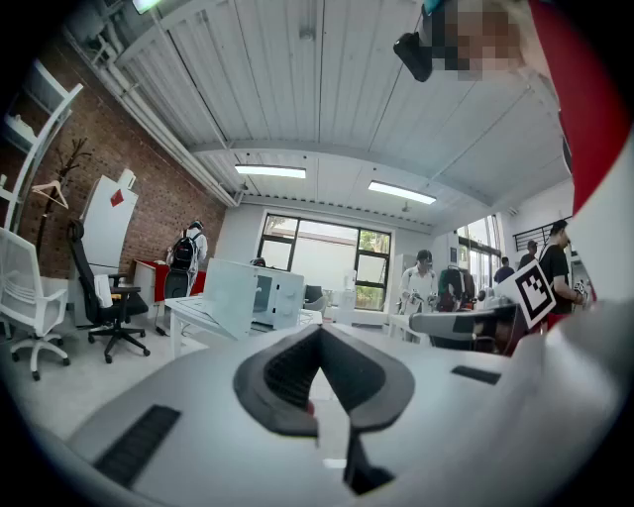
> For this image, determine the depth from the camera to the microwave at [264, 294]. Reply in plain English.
Its depth is about 2.0 feet.
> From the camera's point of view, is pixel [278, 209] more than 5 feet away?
Yes.
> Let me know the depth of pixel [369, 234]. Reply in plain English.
It's about 12.7 feet away.
